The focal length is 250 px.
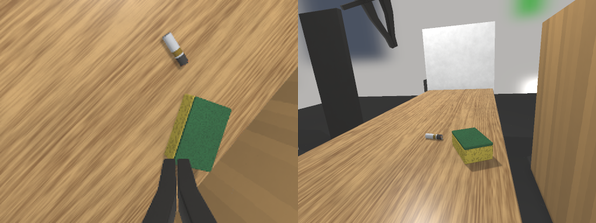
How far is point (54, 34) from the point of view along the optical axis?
31.0 centimetres

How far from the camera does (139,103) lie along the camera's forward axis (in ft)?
1.18

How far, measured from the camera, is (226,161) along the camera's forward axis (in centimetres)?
87.5

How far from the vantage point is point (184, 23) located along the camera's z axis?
14.11 inches

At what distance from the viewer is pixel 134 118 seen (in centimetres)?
36.3

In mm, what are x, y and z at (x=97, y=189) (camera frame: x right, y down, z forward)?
(-71, 108, 366)

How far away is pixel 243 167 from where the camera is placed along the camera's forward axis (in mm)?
801

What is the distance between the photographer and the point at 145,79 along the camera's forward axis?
0.36 metres

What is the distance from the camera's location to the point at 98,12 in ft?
1.05

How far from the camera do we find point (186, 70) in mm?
373
